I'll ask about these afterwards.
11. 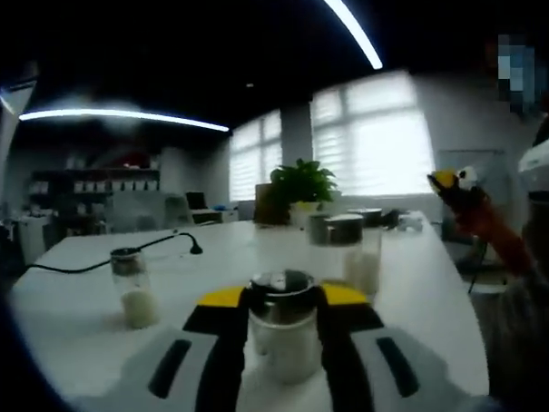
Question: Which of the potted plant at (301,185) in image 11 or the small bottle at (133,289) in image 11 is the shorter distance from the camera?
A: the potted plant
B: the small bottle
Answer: B

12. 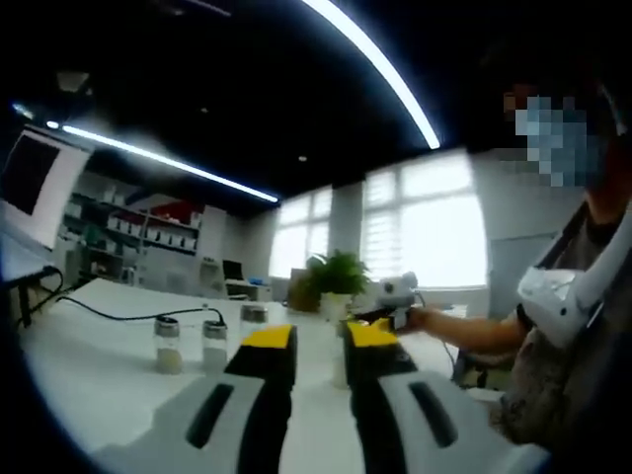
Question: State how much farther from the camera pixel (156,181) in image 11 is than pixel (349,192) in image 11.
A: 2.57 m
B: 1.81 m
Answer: B

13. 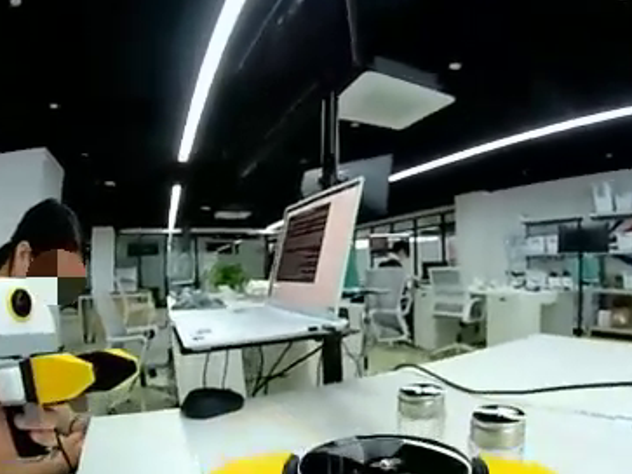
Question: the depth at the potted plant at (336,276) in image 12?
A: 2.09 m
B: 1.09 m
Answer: B

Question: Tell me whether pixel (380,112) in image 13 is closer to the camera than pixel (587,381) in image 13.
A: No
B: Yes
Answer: A

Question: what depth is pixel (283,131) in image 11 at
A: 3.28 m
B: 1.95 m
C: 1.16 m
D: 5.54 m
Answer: A

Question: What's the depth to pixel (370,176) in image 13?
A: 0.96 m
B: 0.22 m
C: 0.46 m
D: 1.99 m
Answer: D

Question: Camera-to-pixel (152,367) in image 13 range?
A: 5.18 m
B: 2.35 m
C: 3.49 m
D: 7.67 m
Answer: B

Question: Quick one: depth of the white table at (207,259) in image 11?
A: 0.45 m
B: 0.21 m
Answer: A

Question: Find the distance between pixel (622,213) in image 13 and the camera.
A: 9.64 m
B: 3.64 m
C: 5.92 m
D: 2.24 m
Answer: B

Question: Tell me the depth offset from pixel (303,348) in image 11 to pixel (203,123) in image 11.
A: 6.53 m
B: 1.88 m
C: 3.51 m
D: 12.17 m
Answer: C

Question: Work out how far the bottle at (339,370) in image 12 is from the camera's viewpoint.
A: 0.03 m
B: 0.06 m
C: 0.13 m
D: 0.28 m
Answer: D

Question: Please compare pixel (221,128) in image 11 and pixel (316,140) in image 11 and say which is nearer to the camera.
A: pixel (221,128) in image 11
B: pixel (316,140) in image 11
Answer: B

